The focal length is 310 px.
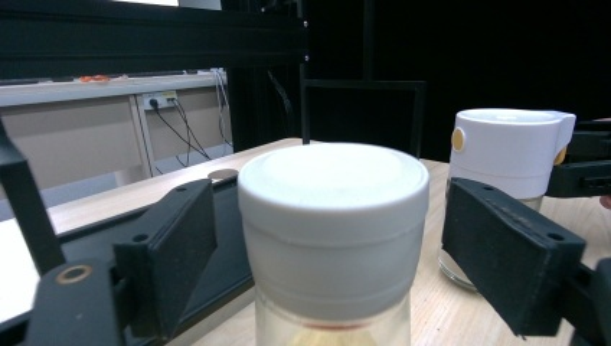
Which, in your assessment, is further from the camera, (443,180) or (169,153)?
(169,153)

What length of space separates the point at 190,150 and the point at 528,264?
5.624 feet

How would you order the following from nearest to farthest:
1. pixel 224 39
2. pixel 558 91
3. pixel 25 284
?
pixel 25 284 < pixel 224 39 < pixel 558 91

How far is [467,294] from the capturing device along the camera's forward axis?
21.1 centimetres

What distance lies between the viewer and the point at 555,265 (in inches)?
2.51

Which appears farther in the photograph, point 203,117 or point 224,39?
point 203,117

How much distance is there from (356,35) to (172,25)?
3.205ft

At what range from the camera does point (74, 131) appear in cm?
124.6

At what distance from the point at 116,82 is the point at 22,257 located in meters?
1.302

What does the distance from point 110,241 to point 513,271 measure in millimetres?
298

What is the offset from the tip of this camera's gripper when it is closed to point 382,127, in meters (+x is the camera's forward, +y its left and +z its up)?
(0.935, -0.254, 0.158)

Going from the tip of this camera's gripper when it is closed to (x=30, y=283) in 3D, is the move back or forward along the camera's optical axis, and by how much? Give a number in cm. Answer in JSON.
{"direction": "forward", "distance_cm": 12.7}

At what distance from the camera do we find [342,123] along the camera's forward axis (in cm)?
114.5

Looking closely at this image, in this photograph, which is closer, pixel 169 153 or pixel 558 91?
pixel 558 91

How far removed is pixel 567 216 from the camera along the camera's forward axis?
297 millimetres

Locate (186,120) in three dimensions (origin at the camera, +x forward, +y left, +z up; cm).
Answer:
(160.0, 60.0, 26.9)

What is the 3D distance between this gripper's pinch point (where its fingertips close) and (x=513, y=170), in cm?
12.3

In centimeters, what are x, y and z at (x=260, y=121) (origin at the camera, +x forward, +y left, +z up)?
(149.2, 20.7, 24.3)

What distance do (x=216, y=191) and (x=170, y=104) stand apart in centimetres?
131.8

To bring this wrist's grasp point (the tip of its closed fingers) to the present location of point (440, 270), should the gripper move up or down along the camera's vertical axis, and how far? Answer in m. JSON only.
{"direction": "down", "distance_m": 0.067}

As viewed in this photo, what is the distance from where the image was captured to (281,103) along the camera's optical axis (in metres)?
1.487

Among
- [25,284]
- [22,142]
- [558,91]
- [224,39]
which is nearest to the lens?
[25,284]

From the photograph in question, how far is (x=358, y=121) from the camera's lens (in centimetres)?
110.2

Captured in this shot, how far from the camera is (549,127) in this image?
0.542 ft

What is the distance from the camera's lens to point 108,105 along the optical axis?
1321mm

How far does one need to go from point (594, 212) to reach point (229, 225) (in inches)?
13.85

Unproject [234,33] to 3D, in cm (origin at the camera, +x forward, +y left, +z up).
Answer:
(35.7, 7.9, 15.9)
